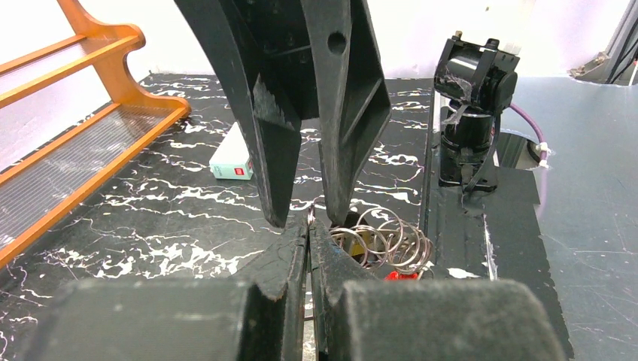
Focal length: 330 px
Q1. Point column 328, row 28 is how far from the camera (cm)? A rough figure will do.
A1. 13 centimetres.

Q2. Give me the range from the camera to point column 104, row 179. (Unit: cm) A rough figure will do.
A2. 48 centimetres.

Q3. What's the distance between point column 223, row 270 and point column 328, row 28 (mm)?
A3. 295 millimetres.

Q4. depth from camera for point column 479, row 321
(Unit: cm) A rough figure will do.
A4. 3 centimetres.

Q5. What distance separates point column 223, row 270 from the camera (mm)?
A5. 358 millimetres.

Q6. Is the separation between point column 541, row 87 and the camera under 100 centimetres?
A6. Yes.

